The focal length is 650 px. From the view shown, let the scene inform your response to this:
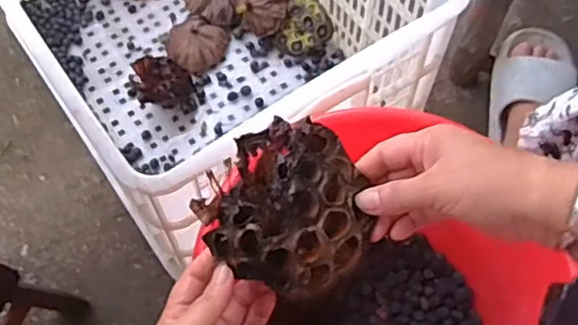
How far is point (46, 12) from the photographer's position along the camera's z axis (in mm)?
1001

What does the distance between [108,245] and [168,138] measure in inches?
6.67

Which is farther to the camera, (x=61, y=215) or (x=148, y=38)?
(x=148, y=38)

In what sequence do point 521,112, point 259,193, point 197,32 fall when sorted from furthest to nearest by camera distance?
point 197,32, point 521,112, point 259,193

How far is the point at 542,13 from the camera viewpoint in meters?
1.013

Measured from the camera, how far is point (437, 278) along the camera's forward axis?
0.739 meters

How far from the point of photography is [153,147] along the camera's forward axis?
0.911 metres

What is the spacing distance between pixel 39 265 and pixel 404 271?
1.550 ft

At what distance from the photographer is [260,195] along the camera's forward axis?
0.415 meters

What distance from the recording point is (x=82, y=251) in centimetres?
86.2

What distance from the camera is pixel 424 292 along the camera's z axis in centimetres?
73.7

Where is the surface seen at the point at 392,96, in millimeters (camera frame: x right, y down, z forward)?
(119, -76, 757)

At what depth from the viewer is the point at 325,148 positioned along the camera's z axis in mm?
437

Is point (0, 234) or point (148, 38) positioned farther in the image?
point (148, 38)

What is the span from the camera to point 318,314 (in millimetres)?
749

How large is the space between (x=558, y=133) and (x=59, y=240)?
2.081 feet

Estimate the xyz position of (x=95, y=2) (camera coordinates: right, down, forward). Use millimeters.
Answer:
(-306, -253, 1019)

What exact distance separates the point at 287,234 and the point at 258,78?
1.863ft

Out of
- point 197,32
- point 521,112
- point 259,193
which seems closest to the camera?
point 259,193

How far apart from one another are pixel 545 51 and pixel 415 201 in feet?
1.872

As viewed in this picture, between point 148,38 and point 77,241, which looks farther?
point 148,38

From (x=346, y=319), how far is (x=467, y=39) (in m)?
0.417

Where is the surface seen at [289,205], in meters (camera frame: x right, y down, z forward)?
(0.000, 0.027, 0.420)
